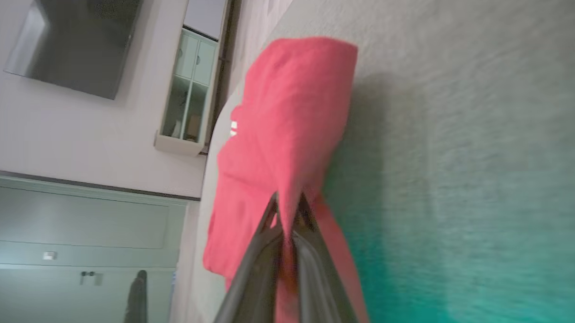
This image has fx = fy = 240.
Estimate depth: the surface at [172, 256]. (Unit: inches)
92.6 in
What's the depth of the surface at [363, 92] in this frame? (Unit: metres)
0.121 m
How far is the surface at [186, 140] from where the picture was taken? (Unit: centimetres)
190.1 cm
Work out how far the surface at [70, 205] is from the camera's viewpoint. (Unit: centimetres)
200.7 cm
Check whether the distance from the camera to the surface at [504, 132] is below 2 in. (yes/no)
No
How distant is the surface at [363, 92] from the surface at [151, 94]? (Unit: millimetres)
2374 mm
